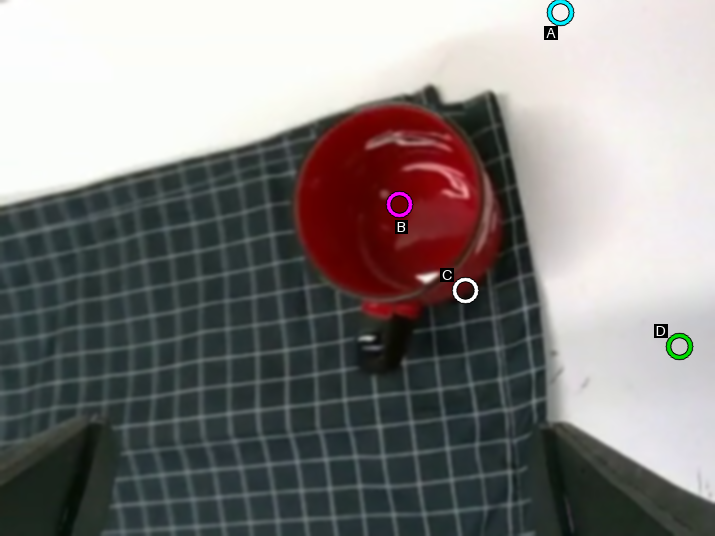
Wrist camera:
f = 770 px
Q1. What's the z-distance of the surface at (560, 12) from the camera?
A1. roughly 0.408m

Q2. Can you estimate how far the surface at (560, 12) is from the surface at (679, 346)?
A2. roughly 0.181m

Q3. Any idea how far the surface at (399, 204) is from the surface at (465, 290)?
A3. roughly 0.060m

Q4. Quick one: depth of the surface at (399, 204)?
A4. roughly 0.411m

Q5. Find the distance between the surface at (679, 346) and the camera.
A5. roughly 0.372m

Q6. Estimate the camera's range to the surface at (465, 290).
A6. roughly 0.388m

